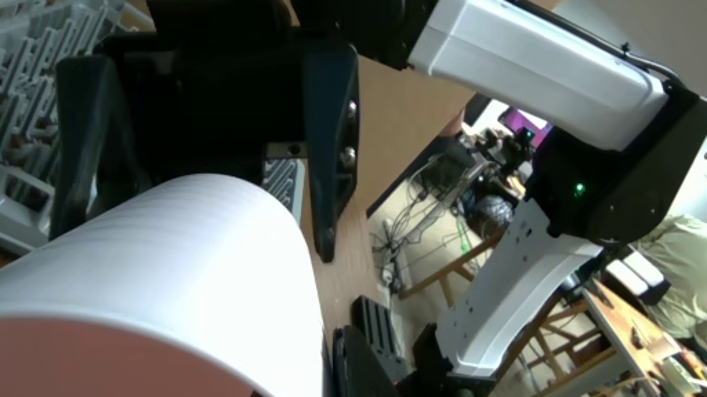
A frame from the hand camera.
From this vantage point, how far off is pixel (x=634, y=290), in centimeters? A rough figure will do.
191cm
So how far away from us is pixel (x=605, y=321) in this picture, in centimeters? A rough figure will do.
174cm
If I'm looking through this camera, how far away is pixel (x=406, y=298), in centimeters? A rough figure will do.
283cm
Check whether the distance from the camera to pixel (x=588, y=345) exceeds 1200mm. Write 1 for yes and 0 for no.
1
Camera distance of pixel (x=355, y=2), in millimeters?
244mm
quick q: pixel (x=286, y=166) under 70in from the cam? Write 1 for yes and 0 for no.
1
